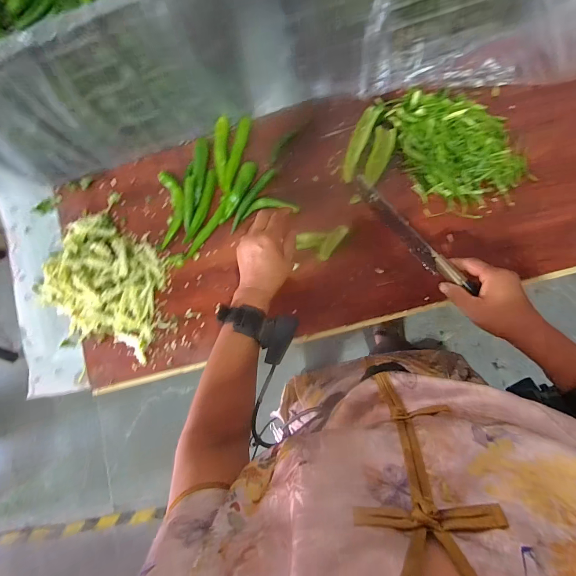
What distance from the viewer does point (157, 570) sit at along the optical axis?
22.6cm

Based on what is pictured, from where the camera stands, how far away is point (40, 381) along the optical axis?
0.593 metres

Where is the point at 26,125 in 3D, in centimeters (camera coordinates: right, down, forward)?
(-37.5, -23.3, 47.2)

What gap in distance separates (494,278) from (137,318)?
54.5 cm

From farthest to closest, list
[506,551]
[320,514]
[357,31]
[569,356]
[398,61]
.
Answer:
[398,61]
[357,31]
[569,356]
[320,514]
[506,551]

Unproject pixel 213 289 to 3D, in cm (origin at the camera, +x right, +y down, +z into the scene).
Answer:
(-13.1, 0.3, 57.5)

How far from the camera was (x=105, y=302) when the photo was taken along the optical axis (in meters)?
0.566

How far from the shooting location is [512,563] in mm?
173

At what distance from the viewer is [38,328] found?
60.4 cm

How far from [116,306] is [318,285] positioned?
0.351 m

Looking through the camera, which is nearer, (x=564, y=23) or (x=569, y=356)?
(x=569, y=356)

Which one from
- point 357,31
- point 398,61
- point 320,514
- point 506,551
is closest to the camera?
point 506,551

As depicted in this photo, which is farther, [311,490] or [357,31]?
[357,31]

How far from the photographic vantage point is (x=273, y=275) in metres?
0.449

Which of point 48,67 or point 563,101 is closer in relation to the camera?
point 48,67

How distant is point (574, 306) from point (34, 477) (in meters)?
2.136

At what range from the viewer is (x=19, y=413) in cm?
133.9

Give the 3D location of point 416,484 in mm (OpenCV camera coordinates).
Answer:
(88, 136, 227)

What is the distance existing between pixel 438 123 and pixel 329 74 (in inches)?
7.45

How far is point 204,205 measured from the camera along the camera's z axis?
1.891ft

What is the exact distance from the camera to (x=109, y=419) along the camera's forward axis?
1.303 meters

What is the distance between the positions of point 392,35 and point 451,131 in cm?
16.6

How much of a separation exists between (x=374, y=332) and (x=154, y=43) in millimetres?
1070
